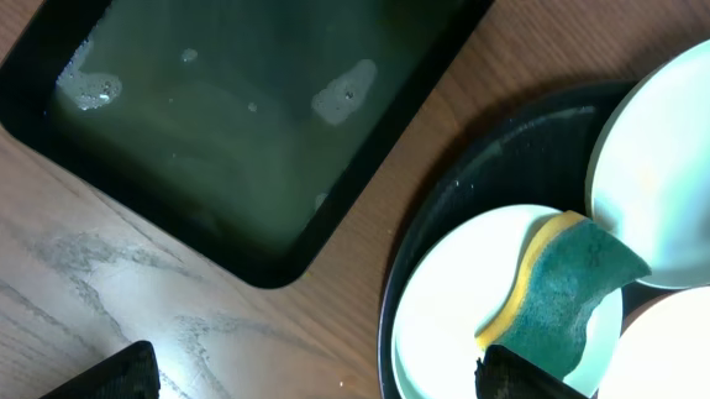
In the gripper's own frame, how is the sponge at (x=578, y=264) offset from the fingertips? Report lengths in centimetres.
It's 17 centimetres right, 7 centimetres down and 15 centimetres forward.

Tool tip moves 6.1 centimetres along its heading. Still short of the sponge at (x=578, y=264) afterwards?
Yes

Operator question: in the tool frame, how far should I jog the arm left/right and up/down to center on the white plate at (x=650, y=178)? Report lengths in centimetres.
Shift 25 centimetres right and 3 centimetres down.

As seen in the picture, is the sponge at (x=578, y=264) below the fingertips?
No.

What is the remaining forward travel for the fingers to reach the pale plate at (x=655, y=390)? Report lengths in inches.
Approximately 7 inches.

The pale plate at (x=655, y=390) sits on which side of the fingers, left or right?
Right for the pale plate at (x=655, y=390).

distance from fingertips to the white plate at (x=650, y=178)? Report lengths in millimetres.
approx 328 millimetres

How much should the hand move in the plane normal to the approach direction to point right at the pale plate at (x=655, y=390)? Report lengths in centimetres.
Shift 28 centimetres right and 20 centimetres down.

